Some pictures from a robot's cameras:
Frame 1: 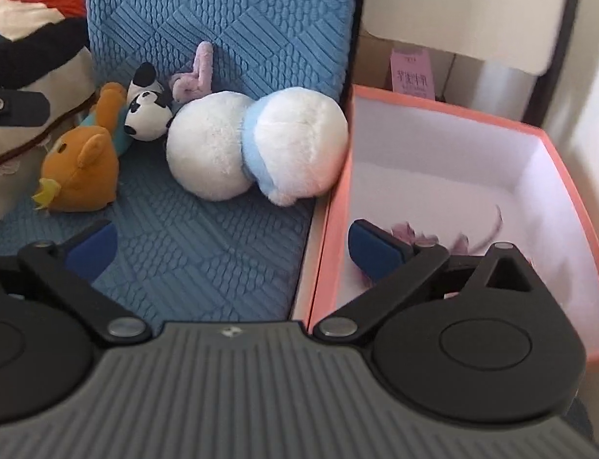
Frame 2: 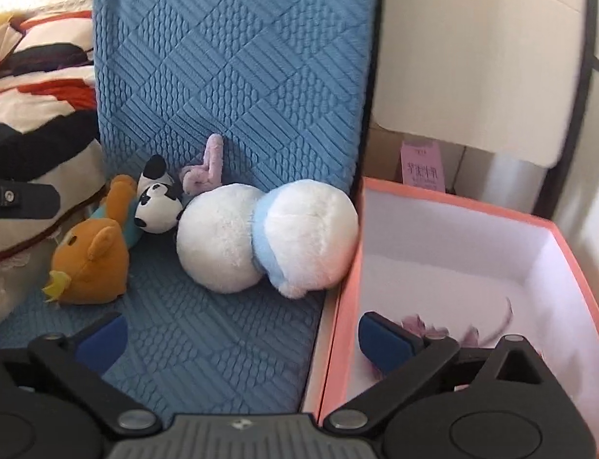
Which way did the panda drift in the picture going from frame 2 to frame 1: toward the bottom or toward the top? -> toward the top
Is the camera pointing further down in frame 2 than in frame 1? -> no
